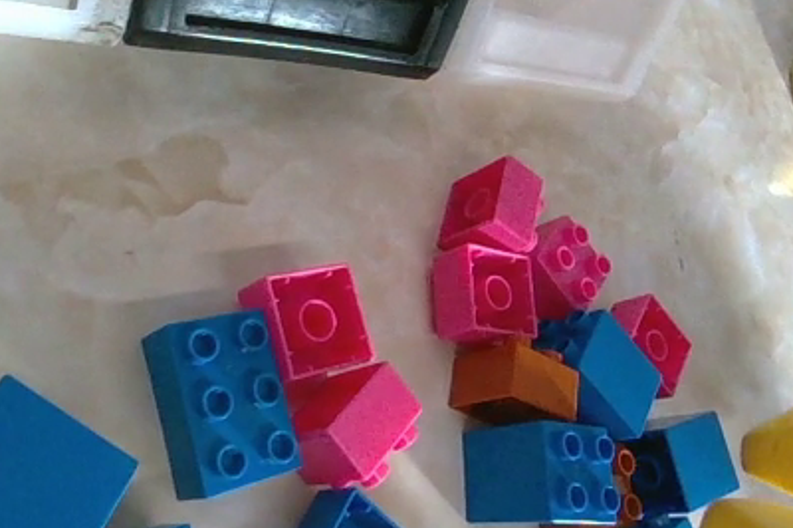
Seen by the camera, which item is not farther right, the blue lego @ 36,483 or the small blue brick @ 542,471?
The blue lego
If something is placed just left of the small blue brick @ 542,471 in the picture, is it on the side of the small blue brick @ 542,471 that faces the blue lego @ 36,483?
Yes
